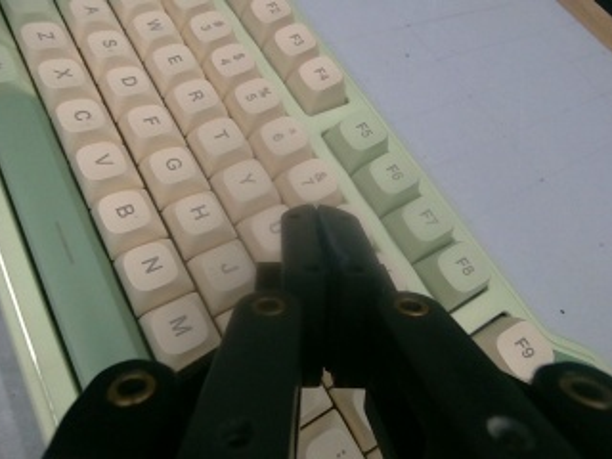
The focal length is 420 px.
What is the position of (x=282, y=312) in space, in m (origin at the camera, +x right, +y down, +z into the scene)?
(-0.004, 0.014, 0.072)

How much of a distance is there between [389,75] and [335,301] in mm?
179

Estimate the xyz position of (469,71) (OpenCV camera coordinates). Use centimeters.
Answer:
(9.6, -9.3, 25.0)

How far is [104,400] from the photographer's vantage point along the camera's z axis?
0.182ft

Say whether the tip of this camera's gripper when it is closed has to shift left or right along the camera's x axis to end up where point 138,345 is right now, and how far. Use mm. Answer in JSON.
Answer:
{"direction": "left", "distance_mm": 46}

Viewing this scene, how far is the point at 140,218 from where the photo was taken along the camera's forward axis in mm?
118

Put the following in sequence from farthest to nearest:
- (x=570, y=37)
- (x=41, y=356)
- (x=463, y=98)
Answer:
(x=570, y=37) → (x=463, y=98) → (x=41, y=356)

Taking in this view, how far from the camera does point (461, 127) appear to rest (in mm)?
224

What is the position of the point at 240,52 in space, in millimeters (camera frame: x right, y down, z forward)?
(-25, -66, 153)

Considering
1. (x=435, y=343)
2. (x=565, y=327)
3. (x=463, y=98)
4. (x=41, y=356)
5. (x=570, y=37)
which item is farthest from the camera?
(x=570, y=37)

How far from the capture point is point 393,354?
0.07 m

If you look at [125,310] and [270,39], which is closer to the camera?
[125,310]

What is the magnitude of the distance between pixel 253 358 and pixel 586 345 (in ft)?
0.57

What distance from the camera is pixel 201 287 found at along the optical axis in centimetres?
11.7

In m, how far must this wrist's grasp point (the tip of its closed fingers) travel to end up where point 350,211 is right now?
0.03

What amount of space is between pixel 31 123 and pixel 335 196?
9.8cm

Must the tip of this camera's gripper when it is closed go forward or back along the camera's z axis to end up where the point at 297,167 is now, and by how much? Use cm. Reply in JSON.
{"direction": "forward", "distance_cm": 2.4}

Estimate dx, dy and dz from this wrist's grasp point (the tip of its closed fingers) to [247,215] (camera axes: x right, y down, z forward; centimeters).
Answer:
(-2.1, -1.1, 1.7)

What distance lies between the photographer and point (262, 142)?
5.49 inches

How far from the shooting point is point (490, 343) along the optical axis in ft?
0.41

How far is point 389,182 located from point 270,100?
50 millimetres

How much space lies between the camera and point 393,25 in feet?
0.82

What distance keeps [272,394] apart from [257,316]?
0.059ft

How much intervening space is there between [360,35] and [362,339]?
0.673 ft

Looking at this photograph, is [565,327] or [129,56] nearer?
[129,56]

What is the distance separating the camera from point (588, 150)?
0.24 m

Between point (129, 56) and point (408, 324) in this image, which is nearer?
point (408, 324)
